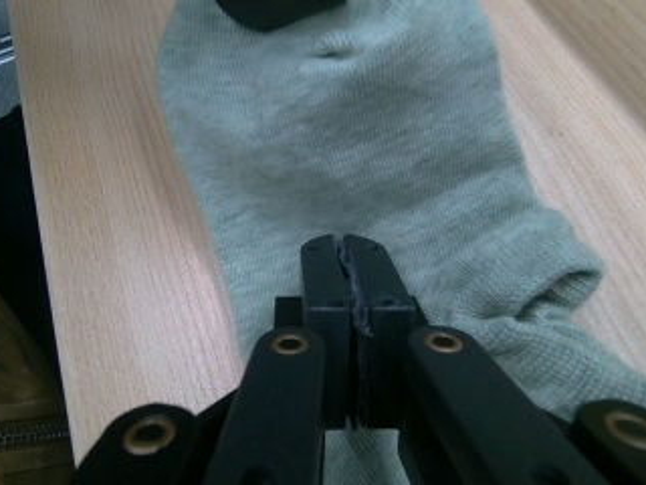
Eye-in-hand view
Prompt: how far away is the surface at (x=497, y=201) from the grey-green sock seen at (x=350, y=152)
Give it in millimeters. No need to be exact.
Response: 34 mm

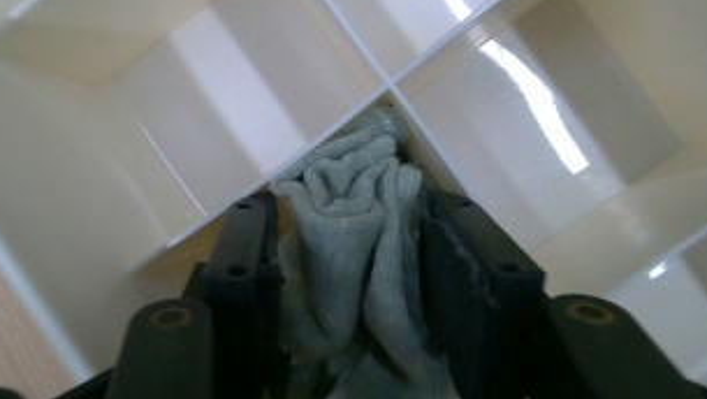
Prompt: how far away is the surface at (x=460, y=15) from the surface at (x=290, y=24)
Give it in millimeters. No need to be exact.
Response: 47 mm

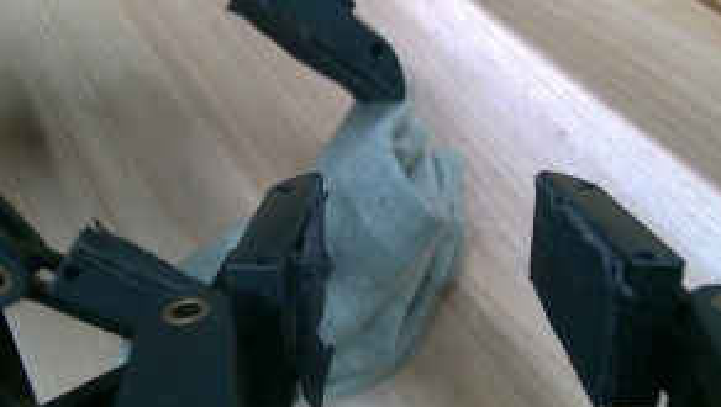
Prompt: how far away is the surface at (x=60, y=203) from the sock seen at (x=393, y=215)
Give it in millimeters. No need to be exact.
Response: 132 mm

